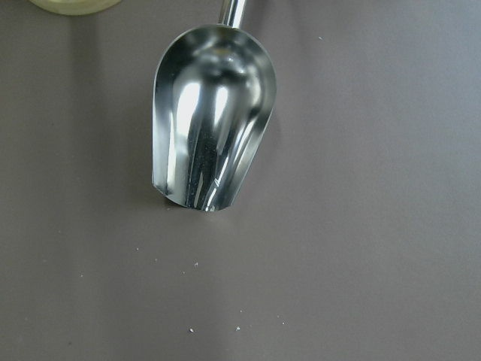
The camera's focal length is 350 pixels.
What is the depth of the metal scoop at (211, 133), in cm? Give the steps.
True span ~ 14.9 cm
Edge pixels: (207, 211), (219, 21)
Apparent span = sqrt((219 - 207)**2 + (211 - 21)**2) = 190 px
Depth = focal length * true span / apparent span = 350 * 14.9 / 190 = 27.4 cm
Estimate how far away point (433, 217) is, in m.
0.293
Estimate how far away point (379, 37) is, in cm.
30.8
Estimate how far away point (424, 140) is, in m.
0.299
